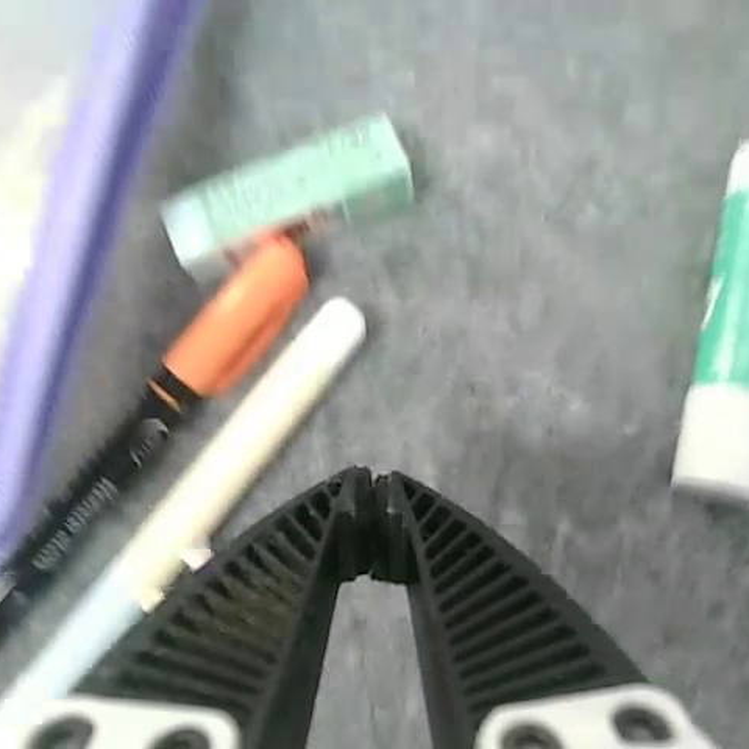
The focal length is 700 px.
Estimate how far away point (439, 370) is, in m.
0.174
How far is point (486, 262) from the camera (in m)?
0.180
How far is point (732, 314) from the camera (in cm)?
15.6
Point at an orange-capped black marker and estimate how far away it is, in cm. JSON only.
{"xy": [222, 345], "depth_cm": 16.6}
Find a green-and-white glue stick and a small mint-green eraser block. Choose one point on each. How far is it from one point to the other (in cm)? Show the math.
Green-and-white glue stick: pixel (743, 312), depth ≈ 15.4 cm
Small mint-green eraser block: pixel (294, 191), depth ≈ 16.8 cm
Offset across the image ≈ 10.5 cm
Depth offset = 16.8 − 15.4 = 1.4 cm
Total distance = √(offset across the image² + depth offset²) = √(10.5² + 1.4²) = 10.6 cm
